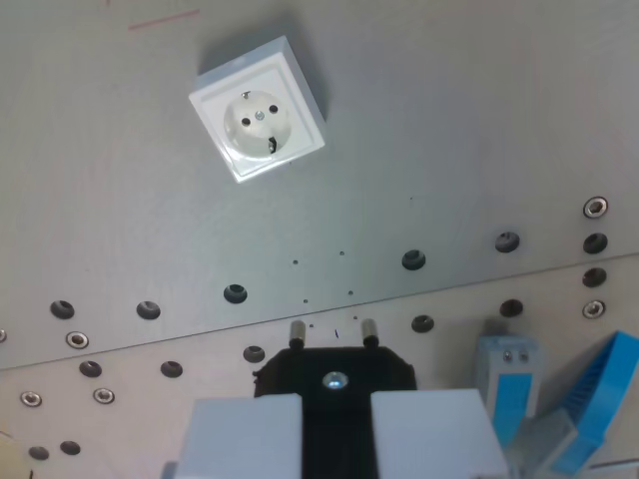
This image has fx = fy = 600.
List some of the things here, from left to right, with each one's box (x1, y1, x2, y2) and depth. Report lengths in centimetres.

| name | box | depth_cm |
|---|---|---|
| white power socket | [190, 37, 325, 183] | 36.6 |
| blue plastic part | [492, 373, 532, 447] | 46.9 |
| blue plastic part | [552, 331, 639, 475] | 49.6 |

